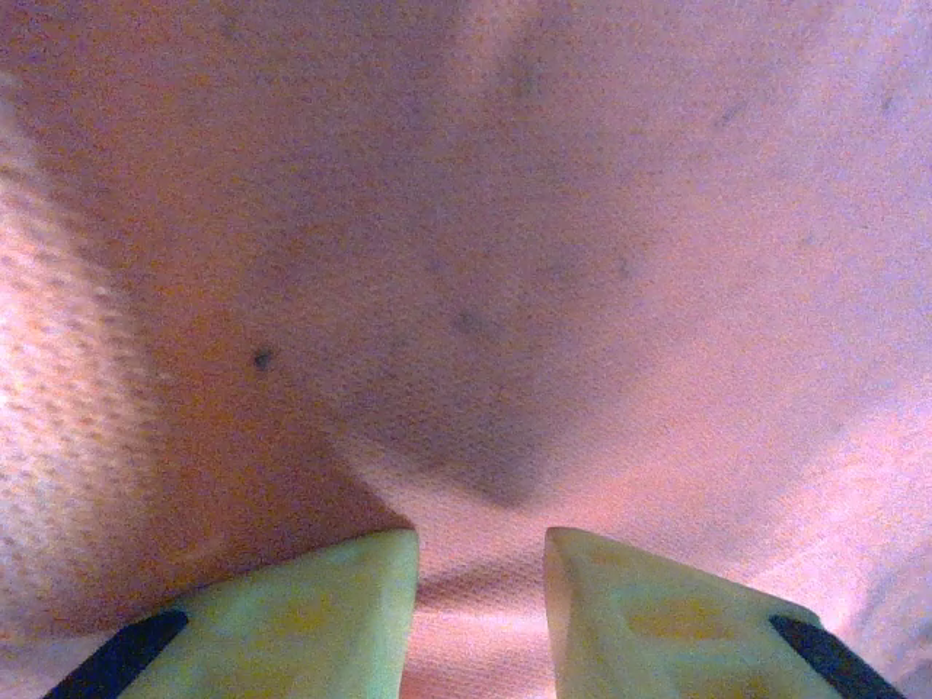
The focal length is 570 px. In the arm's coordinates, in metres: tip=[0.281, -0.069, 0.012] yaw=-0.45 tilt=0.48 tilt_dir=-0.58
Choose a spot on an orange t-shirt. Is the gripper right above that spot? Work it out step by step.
Orange t-shirt: pixel (481, 262)
Going straight down, the gripper lands at: (463, 539)
Offset right in the image ≈ 0.002 m
Offset up in the image ≈ 0.050 m
Image right, in the arm's axes = (cos(yaw), sin(yaw)) = (cos(-0.45), sin(-0.45)) = (0.900, -0.435)
Image up, in the arm's axes = (-sin(yaw), cos(yaw)) = (0.435, 0.900)
Move = offset right · image right + offset up · image up = 0.002 · (0.900, -0.435) + 0.050 · (0.435, 0.900) = (0.024, 0.044) m
Target = tip + move = (0.281, -0.069) + (0.024, 0.044) = (0.305, -0.025) m
Length of the move = √(0.024² + 0.044²) = 0.050 m
Lined up (within 0.02 m)? 0.050 ≥ 0.02, so no
